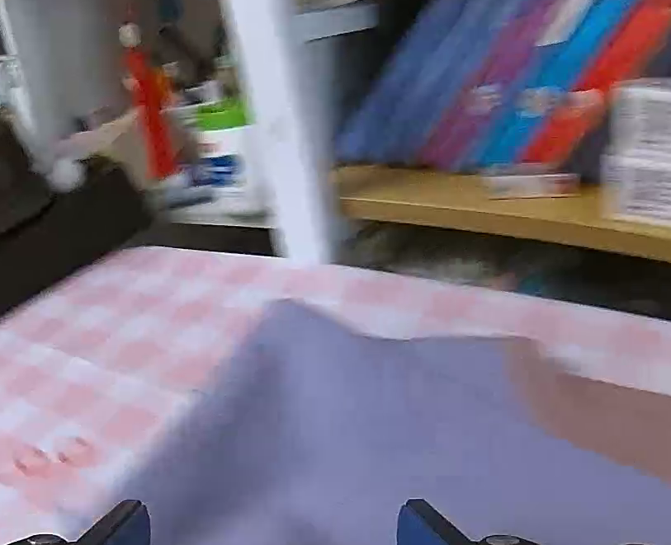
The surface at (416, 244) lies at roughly 0.457 m from the camera.
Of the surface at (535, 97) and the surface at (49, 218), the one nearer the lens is the surface at (535, 97).
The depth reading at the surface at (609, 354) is 0.288 m.
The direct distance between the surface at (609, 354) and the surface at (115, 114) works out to 0.641 m.
